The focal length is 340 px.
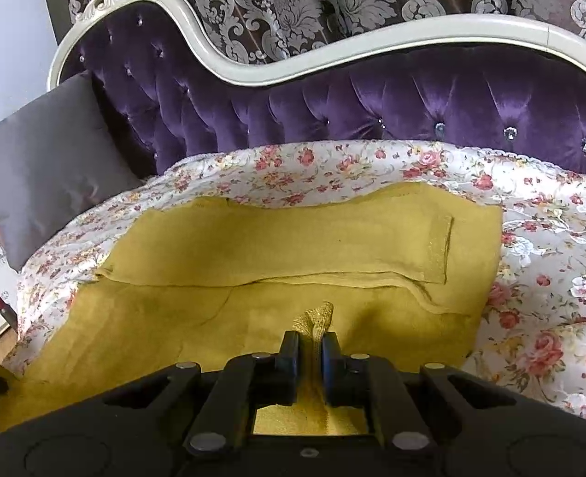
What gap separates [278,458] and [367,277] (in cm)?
20.7

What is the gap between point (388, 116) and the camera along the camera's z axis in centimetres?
43.7

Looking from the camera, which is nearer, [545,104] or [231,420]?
[231,420]

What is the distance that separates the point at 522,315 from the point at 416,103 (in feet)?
1.025

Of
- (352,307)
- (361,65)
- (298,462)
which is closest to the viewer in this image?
(298,462)

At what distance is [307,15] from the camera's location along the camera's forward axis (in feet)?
1.580

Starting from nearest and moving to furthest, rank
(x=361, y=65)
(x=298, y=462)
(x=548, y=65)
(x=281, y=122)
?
(x=298, y=462)
(x=548, y=65)
(x=361, y=65)
(x=281, y=122)

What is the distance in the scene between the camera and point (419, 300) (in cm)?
21.7

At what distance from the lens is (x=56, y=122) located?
61.2 centimetres

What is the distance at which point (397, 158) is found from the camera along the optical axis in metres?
0.402

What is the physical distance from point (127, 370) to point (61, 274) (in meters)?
0.316

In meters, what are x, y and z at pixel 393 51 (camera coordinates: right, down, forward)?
(0.134, -0.261, 0.413)

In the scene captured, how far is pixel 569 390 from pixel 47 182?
33.55 inches

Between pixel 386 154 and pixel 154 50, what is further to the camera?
pixel 154 50

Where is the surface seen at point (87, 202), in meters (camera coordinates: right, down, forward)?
(-0.444, -0.083, 0.646)

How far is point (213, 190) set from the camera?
1.650 ft

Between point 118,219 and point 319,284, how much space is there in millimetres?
447

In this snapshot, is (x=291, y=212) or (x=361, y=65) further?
(x=361, y=65)

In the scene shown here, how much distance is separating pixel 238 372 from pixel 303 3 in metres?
0.567

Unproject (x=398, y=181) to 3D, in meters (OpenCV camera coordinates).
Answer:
(0.118, -0.066, 0.373)

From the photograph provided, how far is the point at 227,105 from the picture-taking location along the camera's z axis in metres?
0.654

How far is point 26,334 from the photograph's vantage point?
0.317 metres

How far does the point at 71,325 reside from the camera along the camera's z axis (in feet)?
1.014
